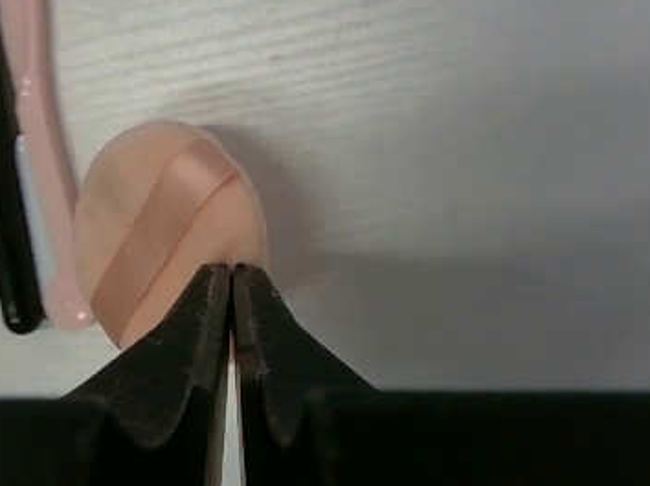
Looking through the camera, the surface at (107, 250) is about 17 cm away.
From the lens, the surface at (96, 15) is about 17 cm away.
Along the camera's viewing axis, the surface at (33, 230) is 18 cm out.
The z-distance from the camera to the surface at (294, 371) is 9 cm.
The surface at (147, 142) lies at roughly 16 cm from the camera.
In this image, the depth of the surface at (470, 321) is roughly 18 cm.
The camera sees the surface at (22, 331) at a depth of 18 cm.
Straight-line distance, the surface at (107, 250) to the surface at (96, 15): 6 cm.
